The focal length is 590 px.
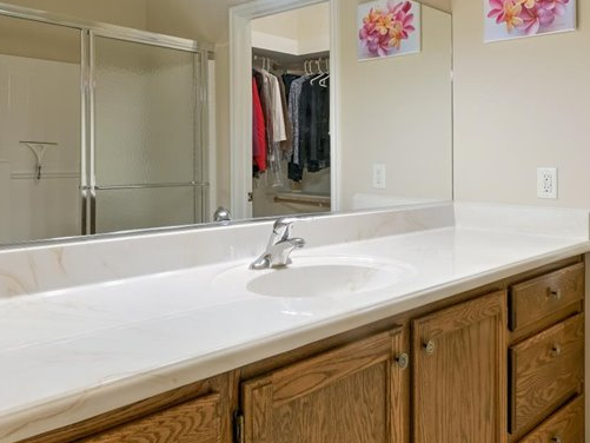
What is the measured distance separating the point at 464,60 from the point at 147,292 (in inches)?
60.5

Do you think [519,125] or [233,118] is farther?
[519,125]

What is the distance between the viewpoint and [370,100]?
6.86 ft

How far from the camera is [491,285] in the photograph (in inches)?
59.6

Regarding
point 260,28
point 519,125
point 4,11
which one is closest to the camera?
point 4,11

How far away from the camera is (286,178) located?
1858mm

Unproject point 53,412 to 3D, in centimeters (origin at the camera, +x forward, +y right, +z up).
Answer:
(74, -28, -22)

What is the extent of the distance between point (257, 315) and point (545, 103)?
55.7 inches

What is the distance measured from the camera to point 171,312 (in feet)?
3.75

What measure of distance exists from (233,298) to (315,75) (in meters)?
0.95

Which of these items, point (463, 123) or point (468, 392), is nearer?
point (468, 392)

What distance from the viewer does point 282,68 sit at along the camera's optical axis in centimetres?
183

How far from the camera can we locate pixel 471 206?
2.24 meters

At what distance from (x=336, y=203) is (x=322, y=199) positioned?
2.7 inches

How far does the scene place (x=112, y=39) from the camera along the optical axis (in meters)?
1.40

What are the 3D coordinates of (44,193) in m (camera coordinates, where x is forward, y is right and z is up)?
(1.32, -0.55, 0.07)

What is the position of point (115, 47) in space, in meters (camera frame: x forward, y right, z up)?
(1.41, -0.43, 0.43)

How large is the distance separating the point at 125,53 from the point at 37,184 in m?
0.38

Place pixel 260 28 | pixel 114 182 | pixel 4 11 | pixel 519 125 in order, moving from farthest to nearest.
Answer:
pixel 519 125, pixel 260 28, pixel 114 182, pixel 4 11

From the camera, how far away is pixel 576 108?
6.27 feet

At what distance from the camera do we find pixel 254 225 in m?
1.68

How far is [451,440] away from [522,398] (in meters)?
0.36
